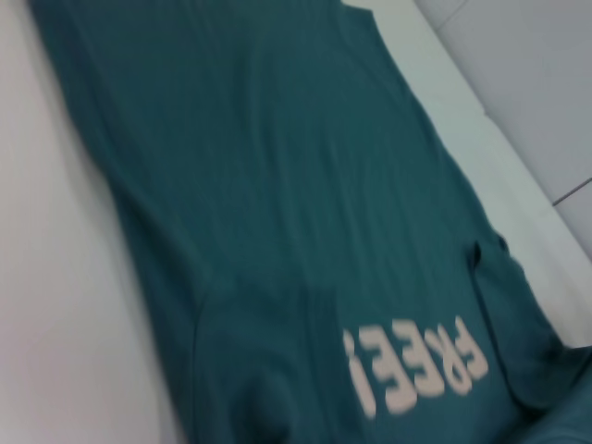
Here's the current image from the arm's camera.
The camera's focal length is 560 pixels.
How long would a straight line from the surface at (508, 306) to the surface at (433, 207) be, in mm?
The distance separating the surface at (508, 306) and the surface at (433, 207) is roughly 118 mm.
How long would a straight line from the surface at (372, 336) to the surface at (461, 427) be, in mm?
The distance separating the surface at (372, 336) and the surface at (461, 427) is roughly 82 mm.
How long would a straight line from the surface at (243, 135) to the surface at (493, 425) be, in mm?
The distance separating the surface at (243, 135) and the surface at (493, 425) is roughly 272 mm.
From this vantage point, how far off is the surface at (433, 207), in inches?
From the viewpoint of this photo, the surface at (433, 207) is 22.4 in away.
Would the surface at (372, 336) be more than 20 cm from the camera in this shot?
Yes
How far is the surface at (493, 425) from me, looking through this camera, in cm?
The range from the camera to the surface at (493, 425) is 39.6 cm.
